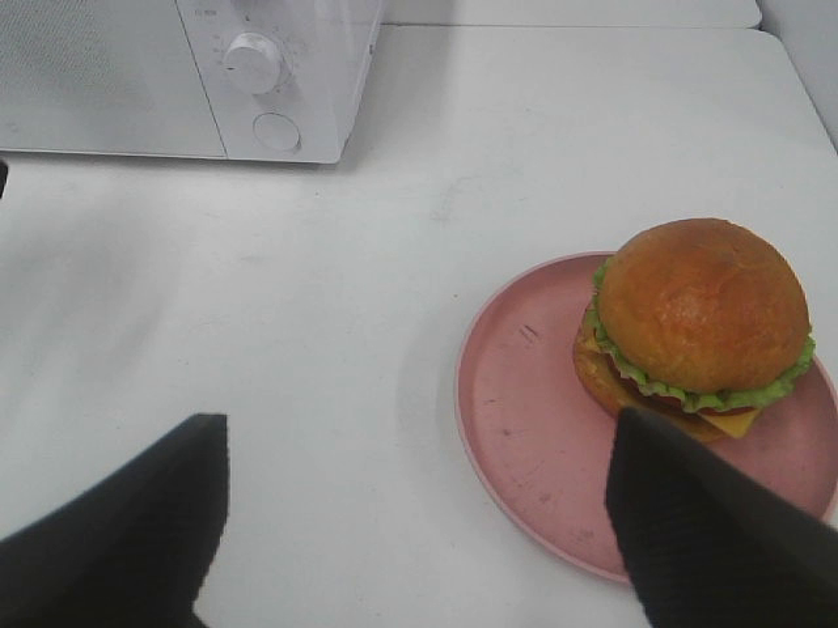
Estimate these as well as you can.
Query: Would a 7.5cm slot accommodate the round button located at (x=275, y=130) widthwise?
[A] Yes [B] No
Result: A
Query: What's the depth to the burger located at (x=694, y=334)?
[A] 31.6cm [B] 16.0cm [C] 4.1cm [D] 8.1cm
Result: A
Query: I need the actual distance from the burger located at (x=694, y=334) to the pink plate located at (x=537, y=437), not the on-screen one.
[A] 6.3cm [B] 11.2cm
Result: B
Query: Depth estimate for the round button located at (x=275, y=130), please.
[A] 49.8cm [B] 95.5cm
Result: A
